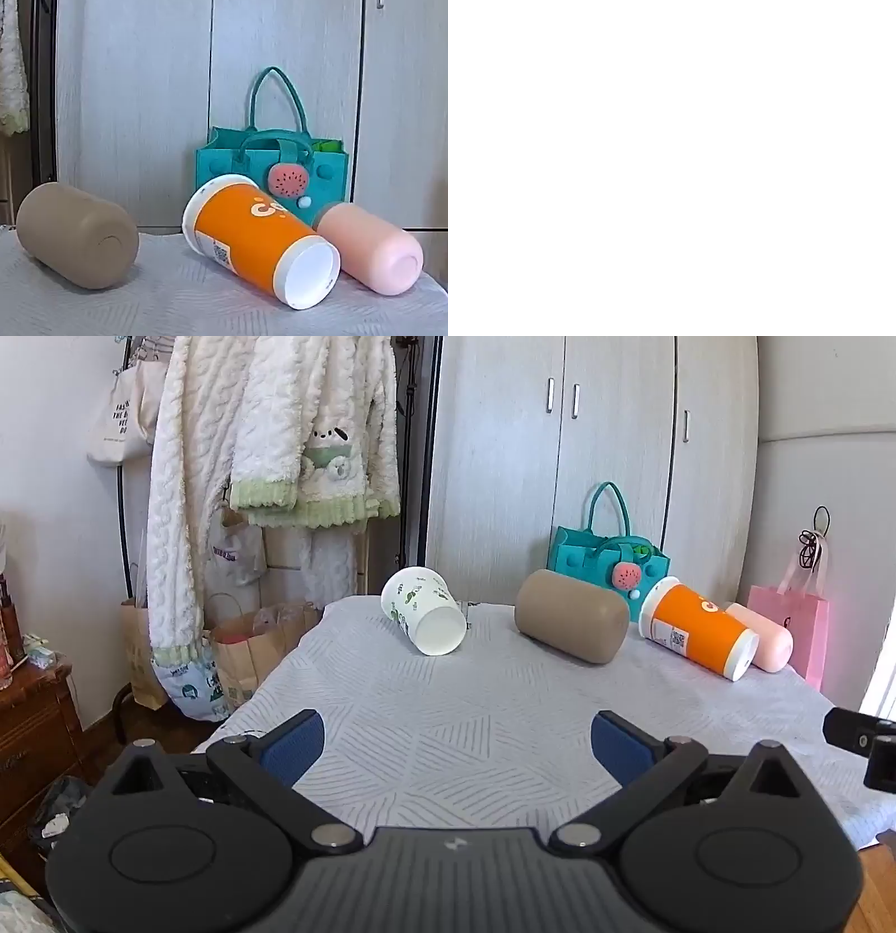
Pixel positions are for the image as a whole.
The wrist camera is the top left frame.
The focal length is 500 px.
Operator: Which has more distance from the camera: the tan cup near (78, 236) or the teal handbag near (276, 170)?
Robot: The teal handbag sits farther back.
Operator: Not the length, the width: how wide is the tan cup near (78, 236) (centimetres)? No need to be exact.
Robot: I'd put it at 7 cm.
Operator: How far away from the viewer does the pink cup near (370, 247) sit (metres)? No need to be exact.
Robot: Estimated at 0.41 m.
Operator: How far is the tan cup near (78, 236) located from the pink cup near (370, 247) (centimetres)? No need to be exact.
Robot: About 24 cm, straight-line.
